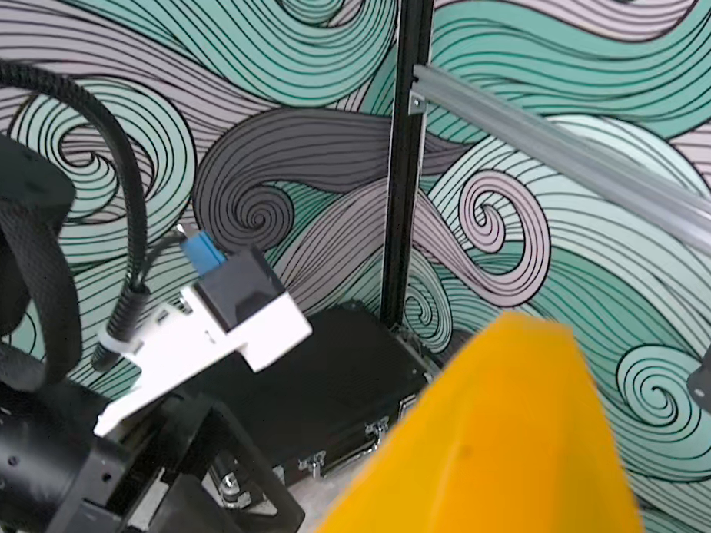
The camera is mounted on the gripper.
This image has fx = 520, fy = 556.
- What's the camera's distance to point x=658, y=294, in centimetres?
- 49.2 cm.
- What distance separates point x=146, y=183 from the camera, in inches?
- 23.3 in.
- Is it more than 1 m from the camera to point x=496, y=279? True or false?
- False.
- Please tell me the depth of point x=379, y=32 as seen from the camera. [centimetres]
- 65.4 cm.
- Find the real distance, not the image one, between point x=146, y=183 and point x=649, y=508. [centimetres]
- 66.1 cm.
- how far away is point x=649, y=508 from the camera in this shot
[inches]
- 21.6 in.
